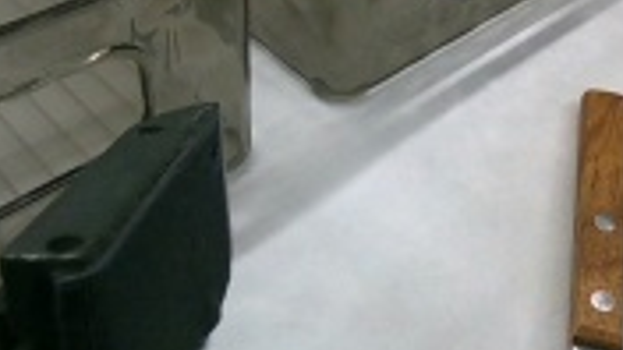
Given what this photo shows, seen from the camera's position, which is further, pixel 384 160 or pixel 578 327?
pixel 384 160

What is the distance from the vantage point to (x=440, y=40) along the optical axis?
0.267 metres

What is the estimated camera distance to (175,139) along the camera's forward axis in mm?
90

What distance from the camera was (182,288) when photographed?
87mm

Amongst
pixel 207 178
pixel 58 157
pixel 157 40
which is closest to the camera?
pixel 207 178

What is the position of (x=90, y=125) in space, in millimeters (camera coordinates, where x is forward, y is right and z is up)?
(240, -64, 15)

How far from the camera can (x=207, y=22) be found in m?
0.185

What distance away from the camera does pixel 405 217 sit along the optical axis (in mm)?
221

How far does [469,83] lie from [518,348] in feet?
0.332

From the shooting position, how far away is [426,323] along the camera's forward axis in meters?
0.197

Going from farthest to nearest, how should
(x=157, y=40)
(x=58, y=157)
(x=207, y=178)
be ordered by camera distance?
1. (x=58, y=157)
2. (x=157, y=40)
3. (x=207, y=178)

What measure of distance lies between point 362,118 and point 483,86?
46 millimetres

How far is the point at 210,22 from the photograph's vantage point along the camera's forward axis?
186mm

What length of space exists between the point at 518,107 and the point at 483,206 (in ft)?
0.156

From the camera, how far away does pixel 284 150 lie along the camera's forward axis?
237 mm

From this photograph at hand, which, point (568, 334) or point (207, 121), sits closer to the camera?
point (207, 121)

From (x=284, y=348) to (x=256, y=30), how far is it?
0.117 meters

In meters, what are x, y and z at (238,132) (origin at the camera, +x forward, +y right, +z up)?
(0.225, -0.020, 0.013)

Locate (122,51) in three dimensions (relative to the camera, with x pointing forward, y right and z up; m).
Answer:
(0.172, -0.040, 0.027)

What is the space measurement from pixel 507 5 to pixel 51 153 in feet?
0.554

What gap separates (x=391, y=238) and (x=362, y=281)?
0.054 ft

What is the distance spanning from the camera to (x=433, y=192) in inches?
8.94
